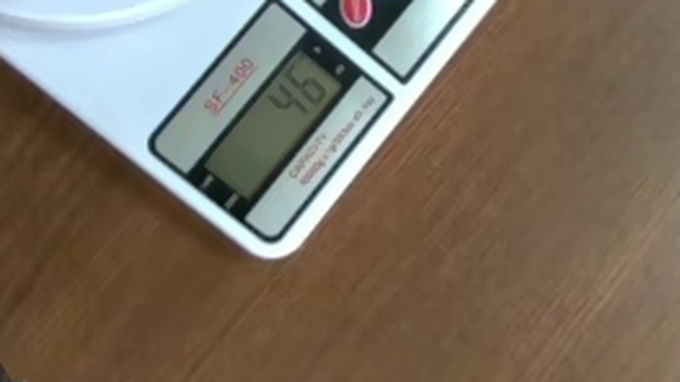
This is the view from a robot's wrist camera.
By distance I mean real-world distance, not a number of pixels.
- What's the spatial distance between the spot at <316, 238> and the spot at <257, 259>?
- 0.022 m
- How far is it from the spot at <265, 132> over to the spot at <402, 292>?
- 0.077 m
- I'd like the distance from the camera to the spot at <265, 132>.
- 0.293 m
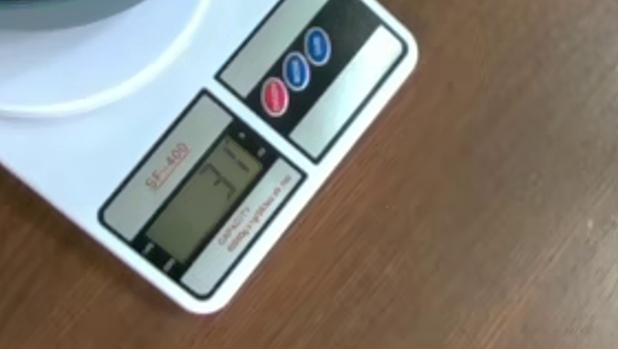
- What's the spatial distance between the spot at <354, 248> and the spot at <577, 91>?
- 0.132 m
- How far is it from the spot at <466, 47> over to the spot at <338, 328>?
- 0.142 m
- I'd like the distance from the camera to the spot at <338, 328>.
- 0.308 m
